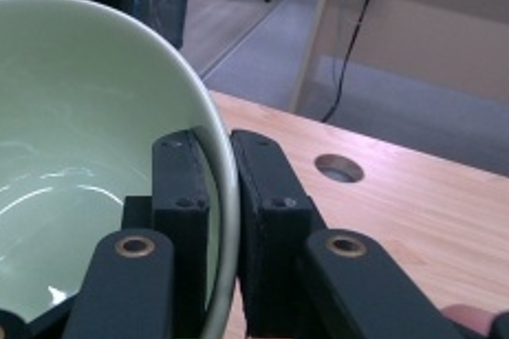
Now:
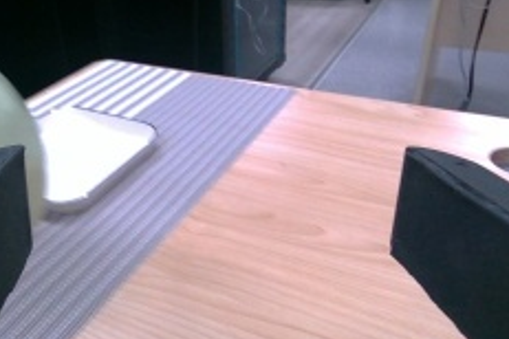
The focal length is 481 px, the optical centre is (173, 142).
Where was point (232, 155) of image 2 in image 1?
hidden
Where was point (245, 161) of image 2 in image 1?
hidden
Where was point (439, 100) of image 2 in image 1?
[314, 102]
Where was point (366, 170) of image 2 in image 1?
hidden
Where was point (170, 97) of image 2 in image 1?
hidden
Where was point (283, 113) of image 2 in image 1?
hidden
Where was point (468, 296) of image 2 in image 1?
on the gripper
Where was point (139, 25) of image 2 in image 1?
out of view
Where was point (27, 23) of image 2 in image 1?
out of view
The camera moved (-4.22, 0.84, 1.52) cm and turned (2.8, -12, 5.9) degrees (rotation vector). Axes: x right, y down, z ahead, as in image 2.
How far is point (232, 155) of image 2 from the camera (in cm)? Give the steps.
In image 1: hidden, so can't triangulate
Depth by eye ≈ 47.5 cm
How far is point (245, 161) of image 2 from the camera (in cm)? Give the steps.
In image 1: hidden, so can't triangulate
Depth by eye ≈ 46.3 cm
